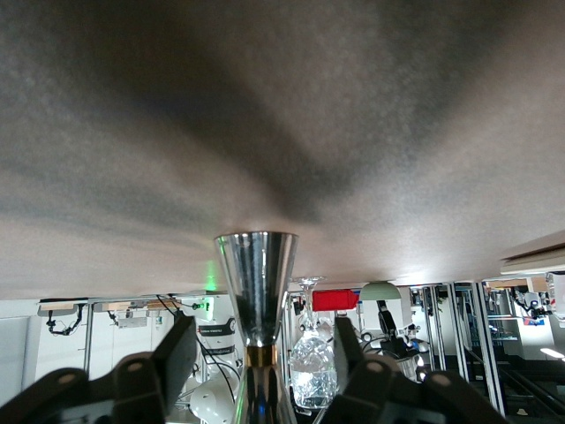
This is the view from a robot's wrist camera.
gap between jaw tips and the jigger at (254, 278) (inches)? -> That's about 1.5 in.
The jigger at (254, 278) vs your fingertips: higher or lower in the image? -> In the image, the jigger at (254, 278) appears higher than the fingertips.
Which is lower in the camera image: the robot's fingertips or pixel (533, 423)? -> Pixel (533, 423) is lower in the camera image.
